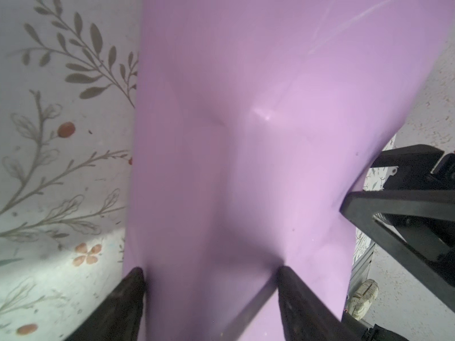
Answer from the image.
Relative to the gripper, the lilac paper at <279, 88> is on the right.
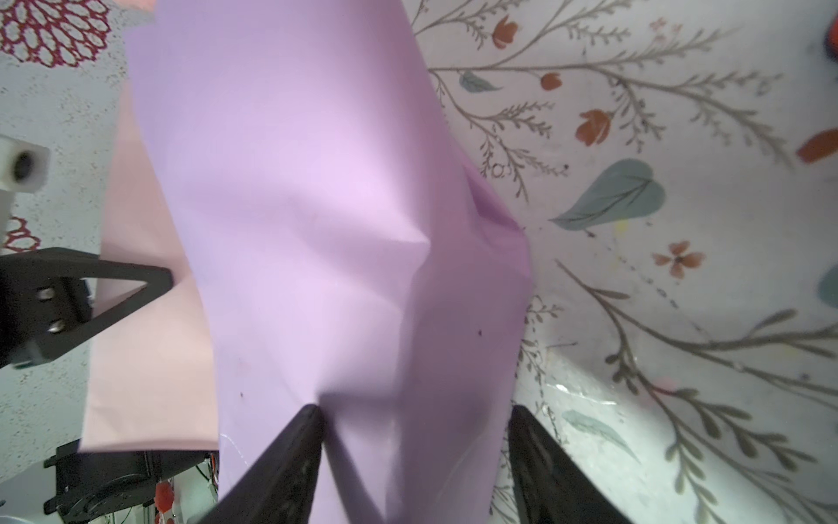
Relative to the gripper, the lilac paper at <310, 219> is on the left.
